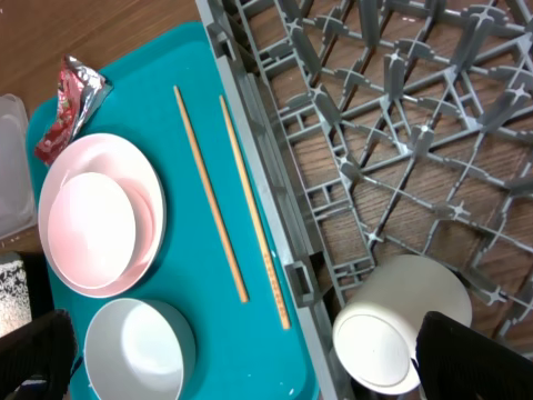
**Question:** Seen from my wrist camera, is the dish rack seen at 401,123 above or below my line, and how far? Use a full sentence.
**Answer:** In end-effector coordinates, the vertical delta from the gripper's pointing axis to the dish rack is 0.4 cm up.

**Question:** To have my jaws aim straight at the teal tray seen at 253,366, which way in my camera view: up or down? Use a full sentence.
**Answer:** Seen from the hand camera, aiming at the teal tray calls for a shift down.

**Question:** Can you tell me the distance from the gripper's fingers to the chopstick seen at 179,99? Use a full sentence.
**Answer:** The chopstick seen at 179,99 sits 33.9 cm from the gripper's fingertips.

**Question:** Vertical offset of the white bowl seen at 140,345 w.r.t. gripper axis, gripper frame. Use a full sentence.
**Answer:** For the arm to point straight at the white bowl seen at 140,345, its up/down shift in the gripper's own frame is 24.3 cm down.

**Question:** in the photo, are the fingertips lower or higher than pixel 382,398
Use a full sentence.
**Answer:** The fingertips are higher in the photo.

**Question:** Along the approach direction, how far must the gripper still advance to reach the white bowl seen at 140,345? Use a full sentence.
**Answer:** Looking down the gripper's axis, the fingertips are behind the white bowl seen at 140,345 by 22.3 cm.

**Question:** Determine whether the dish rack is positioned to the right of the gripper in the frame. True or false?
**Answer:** True

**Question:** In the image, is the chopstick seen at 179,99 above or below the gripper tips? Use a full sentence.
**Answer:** In the image, the chopstick seen at 179,99 is above the gripper tips.

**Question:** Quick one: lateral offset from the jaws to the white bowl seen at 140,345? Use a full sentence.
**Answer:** I need to move sideways to line up with the white bowl seen at 140,345, and the move is 11.7 cm left.

